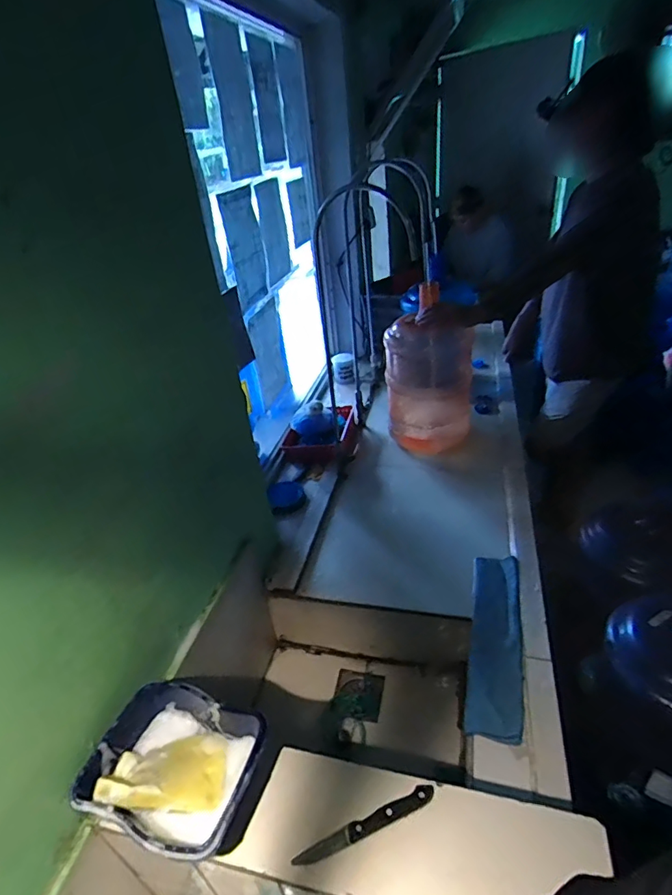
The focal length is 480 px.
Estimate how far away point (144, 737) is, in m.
0.562
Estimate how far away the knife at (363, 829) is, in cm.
57.0
